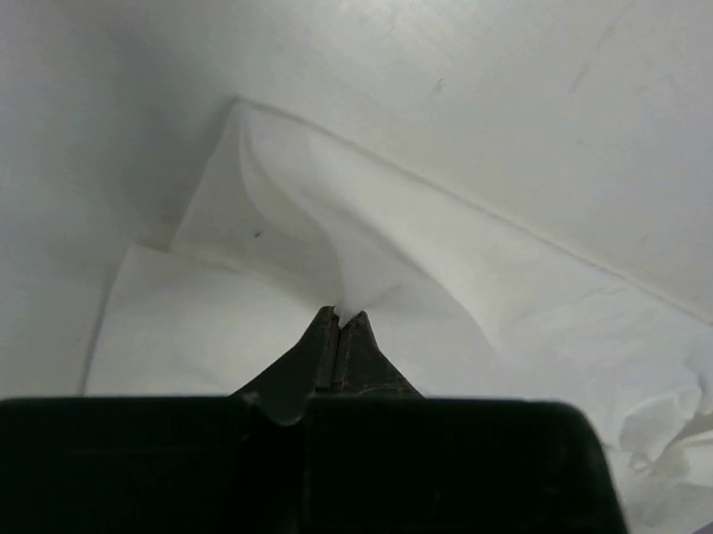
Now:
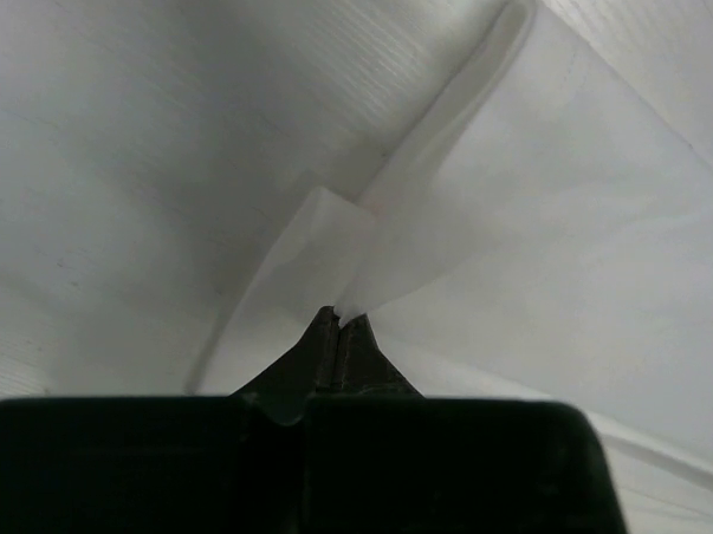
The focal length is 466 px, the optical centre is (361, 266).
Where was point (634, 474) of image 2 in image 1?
hidden
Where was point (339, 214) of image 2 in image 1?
[151, 265]
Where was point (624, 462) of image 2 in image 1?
hidden
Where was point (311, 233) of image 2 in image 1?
[134, 282]
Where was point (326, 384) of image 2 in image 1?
on the gripper
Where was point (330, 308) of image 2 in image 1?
on the gripper
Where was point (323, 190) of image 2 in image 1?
[132, 251]
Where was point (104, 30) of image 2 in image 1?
out of view
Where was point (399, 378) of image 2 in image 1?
on the gripper
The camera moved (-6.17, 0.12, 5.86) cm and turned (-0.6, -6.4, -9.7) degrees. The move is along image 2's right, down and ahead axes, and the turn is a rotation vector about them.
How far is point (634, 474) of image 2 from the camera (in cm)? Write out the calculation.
In image 1: hidden, so can't triangulate
Depth by eye ≈ 26.2 cm
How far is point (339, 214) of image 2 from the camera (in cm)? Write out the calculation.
In image 1: (151, 265)
Lens distortion: small
With the camera's turn undone = (151, 265) rotated by (0.6, 6.4, 9.7) degrees = (214, 231)
Shift in x = 214 − 339 = -125 px
Pixels from centre = 214 − 361 = -147 px
Depth = (focal length × move right − pixels from centre × move ahead) ÷ shift = (466 × (-6.17) − (-147) × 5.86) ÷ (-125) = (-2875.22 − (-861.42)) ÷ (-125) = -2013.8 ÷ (-125) = 16.1 cm
